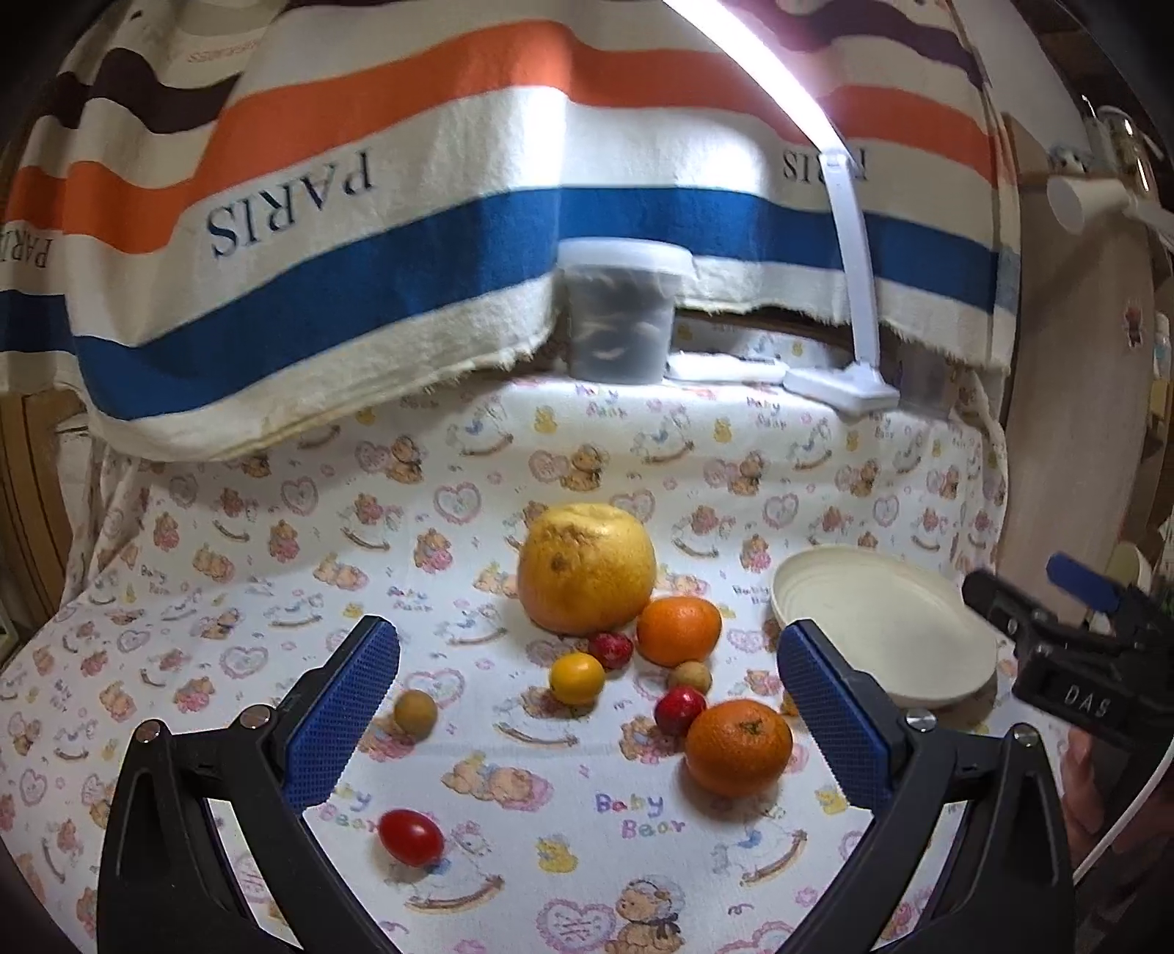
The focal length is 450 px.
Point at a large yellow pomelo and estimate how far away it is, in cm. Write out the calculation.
Position in the image: (588, 558)
Endpoints: (518, 569), (656, 569)
Size in the image = 656 - 518 = 138 px
Actual size ≈ 8.2 cm
Depth = focal length * actual size / size in the image = 450 * 8.2 / 138 = 26.7 cm
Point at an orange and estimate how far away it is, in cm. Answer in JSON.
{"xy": [739, 743], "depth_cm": 16.1}
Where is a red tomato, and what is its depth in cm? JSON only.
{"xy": [409, 836], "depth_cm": 12.4}
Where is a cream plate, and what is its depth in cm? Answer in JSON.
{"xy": [899, 621], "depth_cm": 28.1}
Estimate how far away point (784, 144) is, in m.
0.324
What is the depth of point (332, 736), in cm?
6.8
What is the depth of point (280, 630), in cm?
24.4
